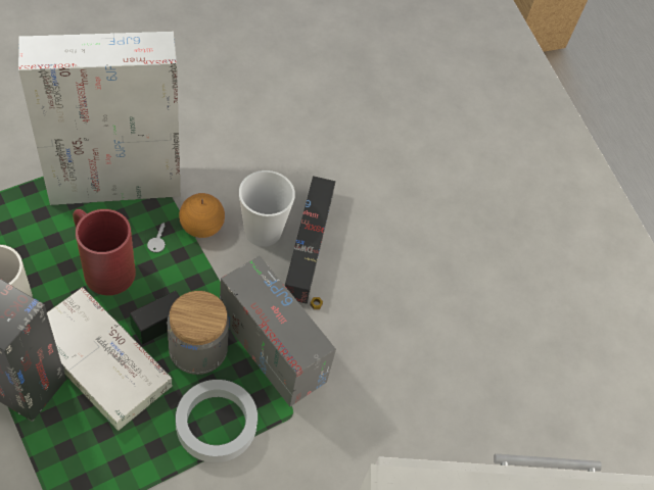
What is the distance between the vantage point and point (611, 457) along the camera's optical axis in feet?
4.11

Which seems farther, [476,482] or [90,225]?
[90,225]

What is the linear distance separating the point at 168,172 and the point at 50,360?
1.097 ft

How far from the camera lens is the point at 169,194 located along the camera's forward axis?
138.7 centimetres

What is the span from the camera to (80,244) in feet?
3.96

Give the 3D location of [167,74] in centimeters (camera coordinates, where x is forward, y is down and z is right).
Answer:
(116.9, -21.4, -20.0)

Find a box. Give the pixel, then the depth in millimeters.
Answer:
[103,114], 1214 millimeters

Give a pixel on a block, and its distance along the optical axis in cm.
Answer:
(152, 317), 123.7 cm

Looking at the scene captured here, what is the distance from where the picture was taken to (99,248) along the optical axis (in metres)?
1.31

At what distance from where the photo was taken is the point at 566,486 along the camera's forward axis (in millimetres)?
927

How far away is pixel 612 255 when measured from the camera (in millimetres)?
1432

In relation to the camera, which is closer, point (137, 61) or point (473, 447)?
point (137, 61)

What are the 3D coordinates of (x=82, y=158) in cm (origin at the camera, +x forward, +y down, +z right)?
(128.3, -11.9, -33.6)

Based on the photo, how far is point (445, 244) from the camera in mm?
1408

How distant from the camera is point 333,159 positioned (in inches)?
57.86

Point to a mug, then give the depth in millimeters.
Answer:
(105,238), 1294 millimeters

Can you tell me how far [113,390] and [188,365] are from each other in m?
0.10

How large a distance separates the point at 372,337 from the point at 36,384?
1.486ft

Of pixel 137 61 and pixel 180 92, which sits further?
pixel 180 92

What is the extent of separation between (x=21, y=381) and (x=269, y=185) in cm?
44.2
